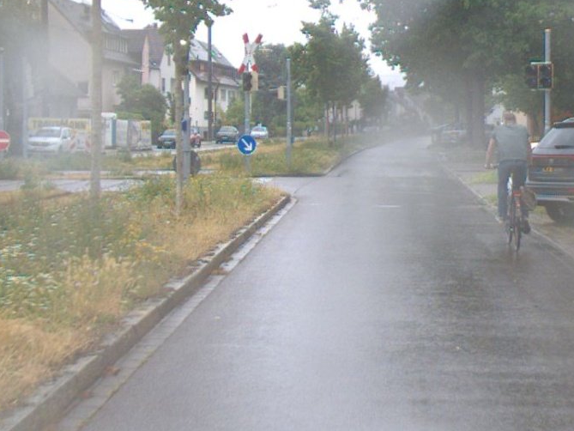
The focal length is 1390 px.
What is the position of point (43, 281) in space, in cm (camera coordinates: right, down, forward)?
(-184, 47, 1076)

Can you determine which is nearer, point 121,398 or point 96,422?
point 96,422

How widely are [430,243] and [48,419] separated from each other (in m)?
11.3

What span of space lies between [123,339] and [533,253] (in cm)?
888

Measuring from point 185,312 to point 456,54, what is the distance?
51.8 meters

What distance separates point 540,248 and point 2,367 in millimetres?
11048

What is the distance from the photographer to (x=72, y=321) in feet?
29.8

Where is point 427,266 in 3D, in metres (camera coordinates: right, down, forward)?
(1.59, 0.55, 15.59)

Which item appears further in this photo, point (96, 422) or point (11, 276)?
point (11, 276)

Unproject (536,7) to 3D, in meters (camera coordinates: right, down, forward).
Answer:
(10.09, -8.00, 55.18)

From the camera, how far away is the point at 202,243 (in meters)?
15.9

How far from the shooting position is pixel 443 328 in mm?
10726

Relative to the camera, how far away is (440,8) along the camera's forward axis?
59.4 metres

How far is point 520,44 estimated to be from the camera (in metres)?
56.3

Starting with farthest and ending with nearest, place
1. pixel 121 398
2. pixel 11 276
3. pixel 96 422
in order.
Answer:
pixel 11 276 → pixel 121 398 → pixel 96 422

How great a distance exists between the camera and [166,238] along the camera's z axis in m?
14.4

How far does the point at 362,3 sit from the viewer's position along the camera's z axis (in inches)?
2305

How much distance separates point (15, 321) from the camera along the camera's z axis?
8479 millimetres

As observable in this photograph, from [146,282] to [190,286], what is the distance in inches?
43.1

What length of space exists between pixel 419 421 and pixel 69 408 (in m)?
1.88

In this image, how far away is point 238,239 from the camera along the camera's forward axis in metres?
17.4

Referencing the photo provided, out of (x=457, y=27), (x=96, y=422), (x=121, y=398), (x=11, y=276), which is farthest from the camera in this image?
(x=457, y=27)

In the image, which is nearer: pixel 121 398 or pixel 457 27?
pixel 121 398
